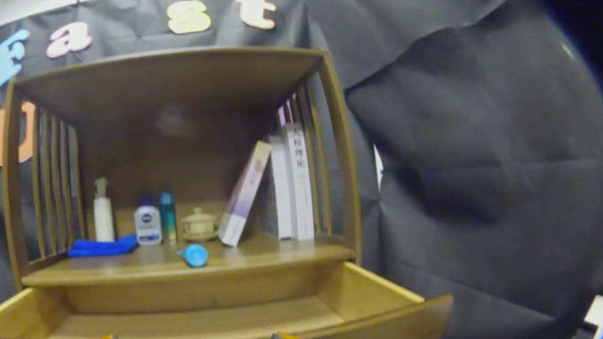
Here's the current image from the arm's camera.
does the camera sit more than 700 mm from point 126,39 yes
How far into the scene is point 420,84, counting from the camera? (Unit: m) 0.899 m
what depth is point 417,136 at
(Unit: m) 0.950 m
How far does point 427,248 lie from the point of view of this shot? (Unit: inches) 34.9 in
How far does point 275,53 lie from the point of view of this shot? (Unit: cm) 49.0 cm
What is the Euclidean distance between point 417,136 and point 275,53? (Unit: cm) 64.0 cm
